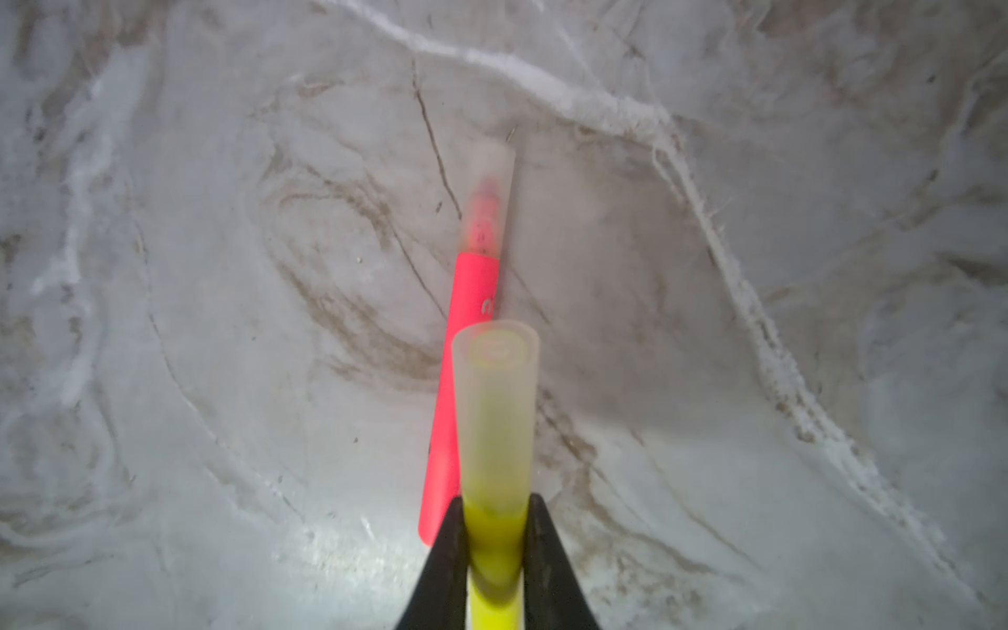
The actual length of the translucent pen cap located at column 491, row 167 is close to 0.042 meters.
A gripper closing on the translucent pen cap located at column 491, row 167 needs an opening of about 0.016 meters.
